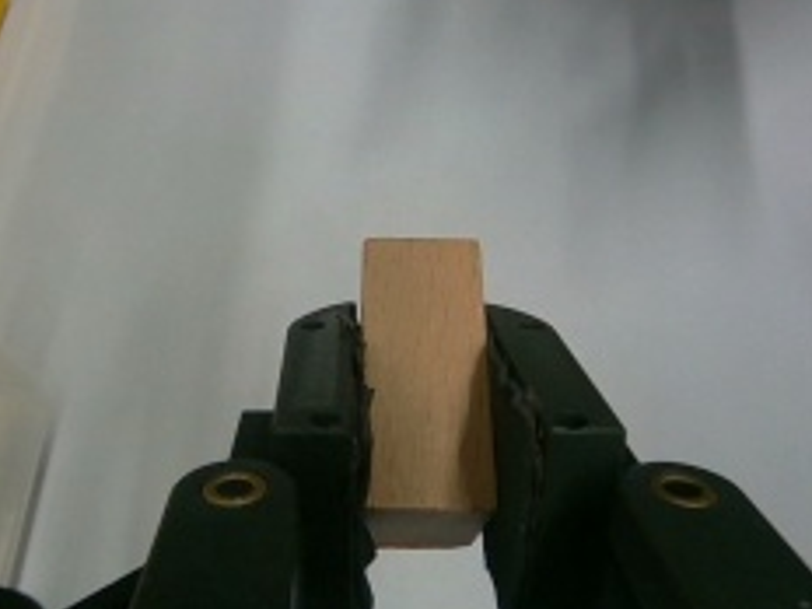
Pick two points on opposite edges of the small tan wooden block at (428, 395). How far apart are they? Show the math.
Real size ≈ 3.9 cm
Opposite edges: (425, 238), (431, 546)
Size in pixels = sqrt((431 - 425)^2 + (546 - 238)^2) = 308 px
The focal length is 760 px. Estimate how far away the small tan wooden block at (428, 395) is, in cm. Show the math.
Distance from the camera = focal length * real size / size in pixels = 760 * 3.9 / 308 = 9.6 cm
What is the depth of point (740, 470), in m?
0.222
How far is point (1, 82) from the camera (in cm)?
30.3
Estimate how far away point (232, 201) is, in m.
0.272
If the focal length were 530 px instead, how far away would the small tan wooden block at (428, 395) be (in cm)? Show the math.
Distance from the camera = focal length * real size / size in pixels = 530 * 3.9 / 308 = 6.7 cm
